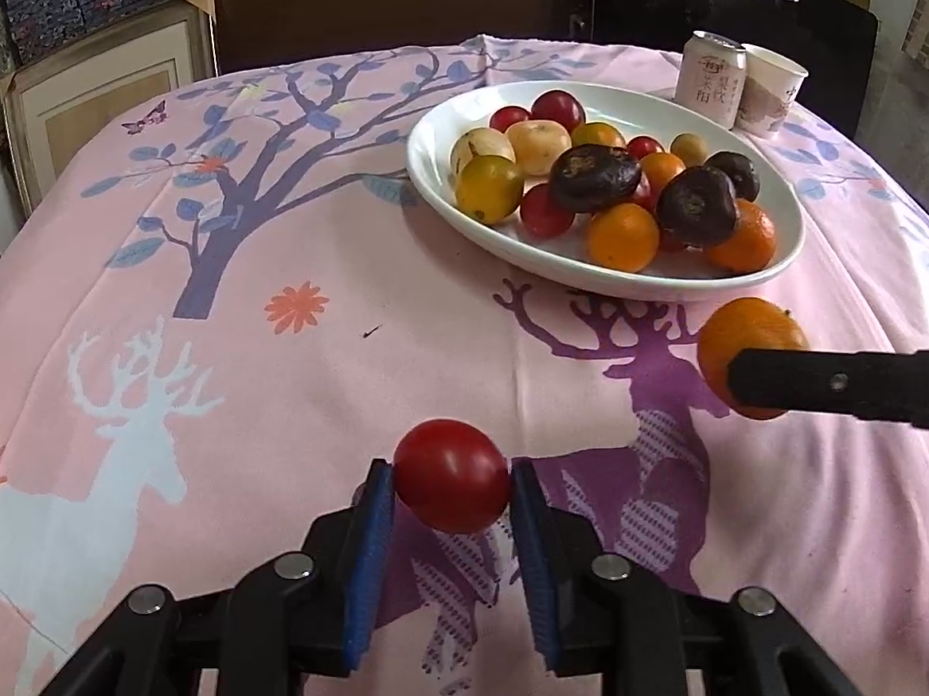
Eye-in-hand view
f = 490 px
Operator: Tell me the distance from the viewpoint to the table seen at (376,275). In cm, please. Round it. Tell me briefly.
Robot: Its depth is about 25 centimeters.
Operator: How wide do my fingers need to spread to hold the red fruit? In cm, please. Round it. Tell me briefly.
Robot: About 3 centimeters across.
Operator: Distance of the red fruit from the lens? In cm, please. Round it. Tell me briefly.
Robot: I'd say 12 centimeters.
